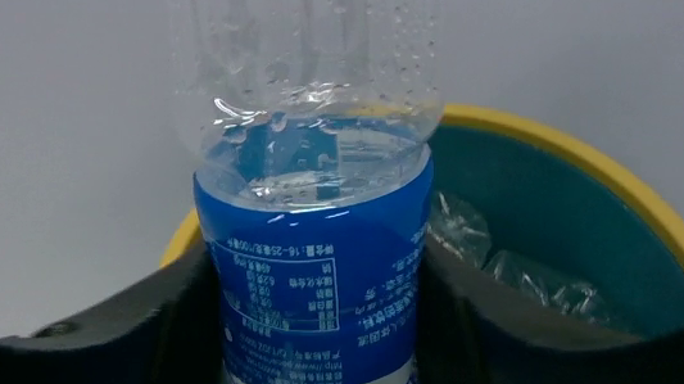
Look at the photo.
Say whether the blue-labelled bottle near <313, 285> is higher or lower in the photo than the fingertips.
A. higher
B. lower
B. lower
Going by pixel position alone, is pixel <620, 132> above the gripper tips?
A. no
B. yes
B. yes
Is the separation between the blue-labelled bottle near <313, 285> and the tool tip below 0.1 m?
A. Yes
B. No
A. Yes
